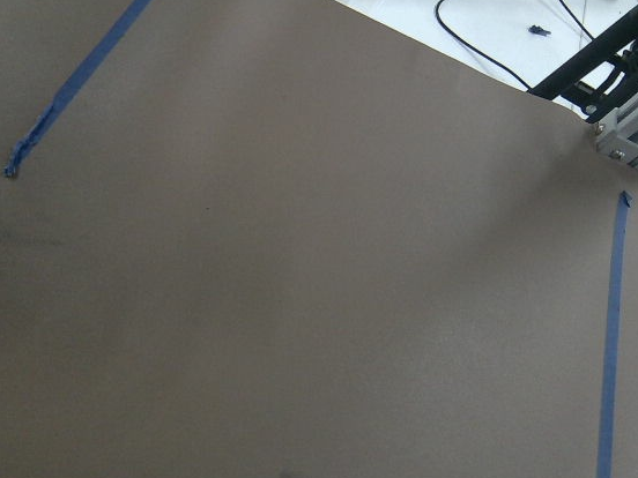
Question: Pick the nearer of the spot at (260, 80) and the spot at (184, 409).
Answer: The spot at (184, 409) is nearer the lens.

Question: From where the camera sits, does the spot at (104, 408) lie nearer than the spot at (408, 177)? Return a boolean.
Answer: True

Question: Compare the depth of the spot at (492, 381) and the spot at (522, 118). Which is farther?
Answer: The spot at (522, 118) is further away.

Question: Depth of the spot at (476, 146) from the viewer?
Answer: The depth is 41.3 cm.

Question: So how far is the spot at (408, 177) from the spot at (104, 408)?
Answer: Best guess: 24.2 cm.

